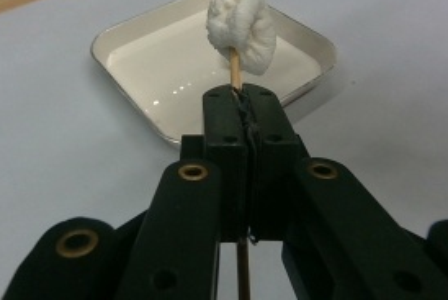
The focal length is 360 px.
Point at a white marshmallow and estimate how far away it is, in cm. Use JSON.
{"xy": [239, 18], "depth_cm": 9.2}
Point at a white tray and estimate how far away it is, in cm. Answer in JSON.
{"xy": [156, 54], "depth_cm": 29.7}
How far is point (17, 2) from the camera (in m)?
0.412
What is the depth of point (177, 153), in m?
0.227
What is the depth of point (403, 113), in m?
0.241
